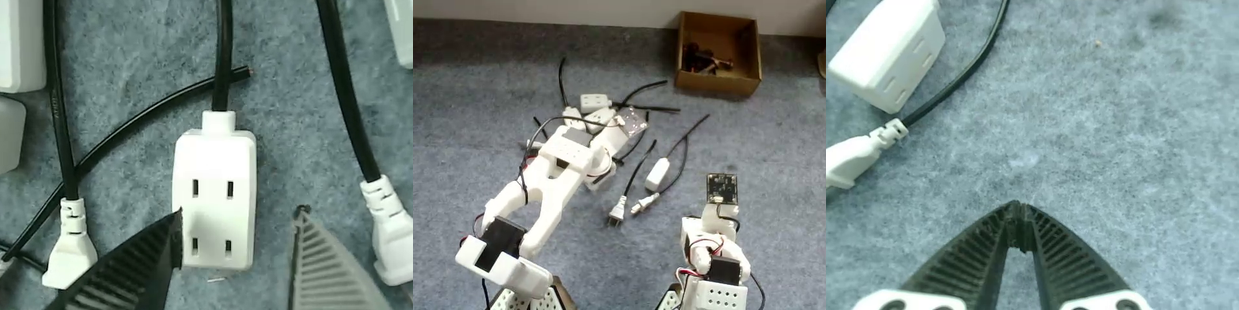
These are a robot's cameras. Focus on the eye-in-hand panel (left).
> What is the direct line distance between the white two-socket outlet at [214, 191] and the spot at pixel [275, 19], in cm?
Somewhere around 6.3 cm.
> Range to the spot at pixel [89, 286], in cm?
Roughly 8.9 cm.
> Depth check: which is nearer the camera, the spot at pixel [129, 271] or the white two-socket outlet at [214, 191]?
The spot at pixel [129, 271] is the nearer one.
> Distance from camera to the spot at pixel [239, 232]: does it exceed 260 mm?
No
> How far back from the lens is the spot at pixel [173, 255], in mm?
115 mm from the camera.
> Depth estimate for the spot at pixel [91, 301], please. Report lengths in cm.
Estimated at 8.5 cm.
